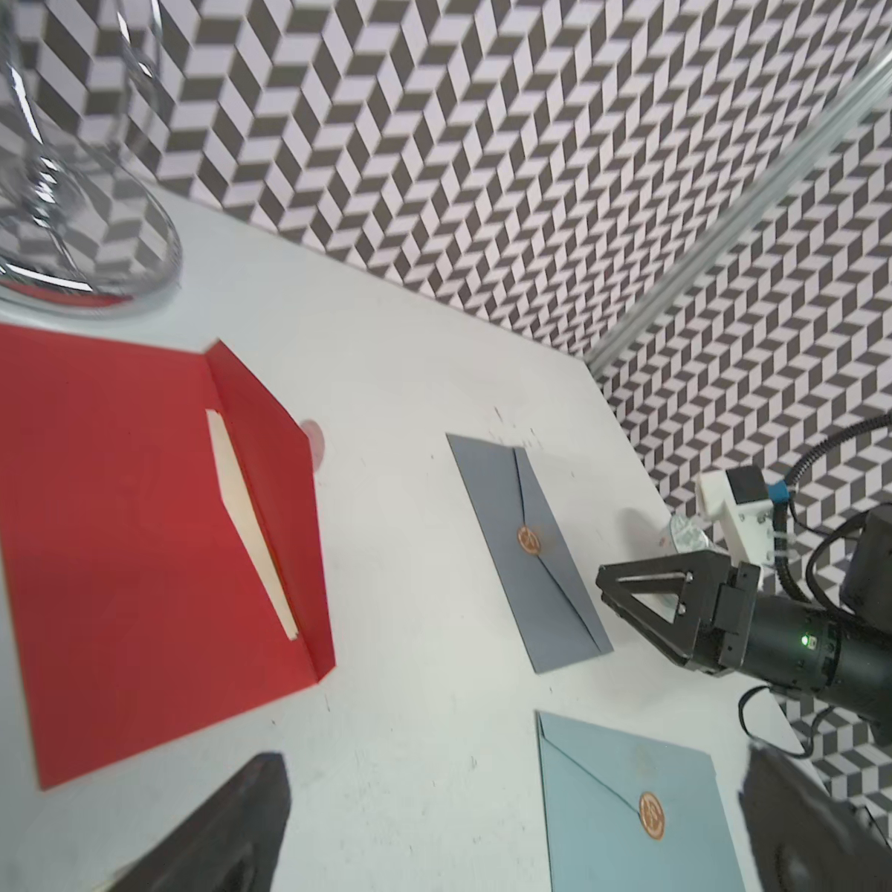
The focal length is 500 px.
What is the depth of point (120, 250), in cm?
33.0
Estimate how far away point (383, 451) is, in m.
0.421
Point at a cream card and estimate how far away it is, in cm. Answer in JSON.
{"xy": [246, 518], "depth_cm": 30.5}
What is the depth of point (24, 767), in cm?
19.2
